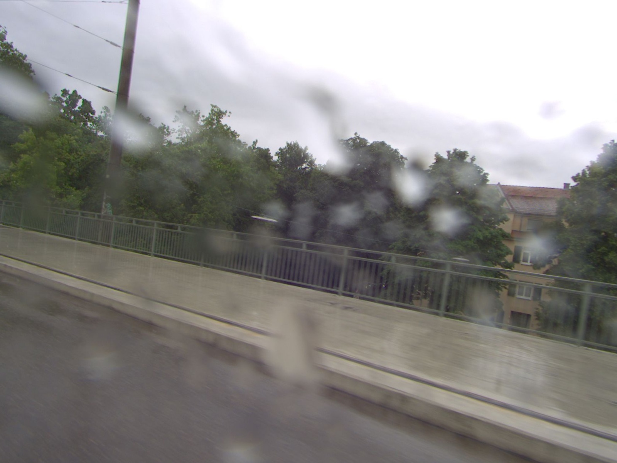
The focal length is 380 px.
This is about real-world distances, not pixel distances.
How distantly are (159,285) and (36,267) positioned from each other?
300 cm

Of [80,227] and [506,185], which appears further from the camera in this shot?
[506,185]

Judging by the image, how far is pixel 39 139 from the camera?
96.3 feet

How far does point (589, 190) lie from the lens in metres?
27.4

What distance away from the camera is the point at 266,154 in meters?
43.4

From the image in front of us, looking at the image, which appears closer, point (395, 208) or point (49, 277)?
point (49, 277)

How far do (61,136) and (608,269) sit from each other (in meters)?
41.2

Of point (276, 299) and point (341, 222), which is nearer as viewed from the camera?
point (276, 299)

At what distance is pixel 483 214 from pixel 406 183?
67.0 feet

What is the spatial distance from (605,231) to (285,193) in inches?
1227

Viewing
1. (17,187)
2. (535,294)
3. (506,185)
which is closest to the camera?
(17,187)

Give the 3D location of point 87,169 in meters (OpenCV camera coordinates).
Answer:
(-14.95, -4.05, 26.08)

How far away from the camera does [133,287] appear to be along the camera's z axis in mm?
7366

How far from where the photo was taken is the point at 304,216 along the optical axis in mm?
40709

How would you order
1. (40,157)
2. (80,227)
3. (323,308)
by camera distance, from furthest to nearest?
(40,157) → (80,227) → (323,308)

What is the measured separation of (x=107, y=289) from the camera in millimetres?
6881

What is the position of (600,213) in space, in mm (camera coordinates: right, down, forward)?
(19642, -1191, 25346)

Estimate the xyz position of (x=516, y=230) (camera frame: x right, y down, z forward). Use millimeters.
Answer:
(21148, -86, 38454)

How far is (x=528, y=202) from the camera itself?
40062 millimetres

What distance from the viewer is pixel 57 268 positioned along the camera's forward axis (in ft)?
28.2

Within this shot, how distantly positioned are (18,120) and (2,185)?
9407mm

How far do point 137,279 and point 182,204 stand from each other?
2113cm

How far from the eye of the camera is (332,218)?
37.3 meters
